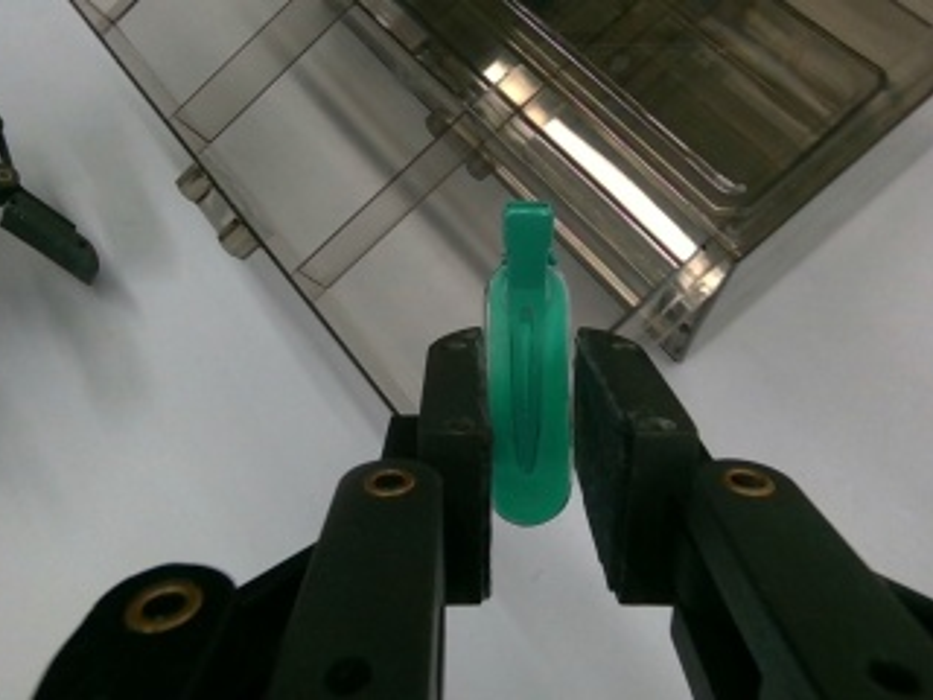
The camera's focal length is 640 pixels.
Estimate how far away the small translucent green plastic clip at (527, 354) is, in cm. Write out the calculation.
True span ≈ 4.9 cm
Endpoints: (524, 202), (531, 523)
Span in pixels = √((531 - 524)² + (523 - 202)²) = 321 px
Depth = focal length × true span / span in pixels = 640 × 4.9 / 321 = 9.8 cm
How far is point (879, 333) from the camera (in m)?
0.219
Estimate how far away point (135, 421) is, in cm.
26.7
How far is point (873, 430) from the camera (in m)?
0.212
